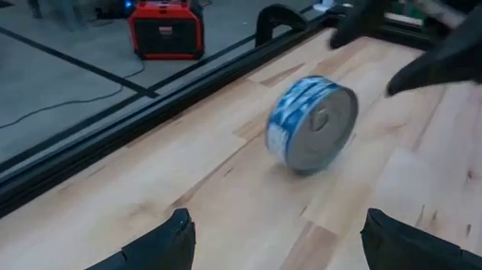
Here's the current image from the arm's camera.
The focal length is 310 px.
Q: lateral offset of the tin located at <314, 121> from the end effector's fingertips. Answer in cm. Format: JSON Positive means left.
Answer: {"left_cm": -4.3}
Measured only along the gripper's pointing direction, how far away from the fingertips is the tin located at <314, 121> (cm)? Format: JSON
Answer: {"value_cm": 15.9}
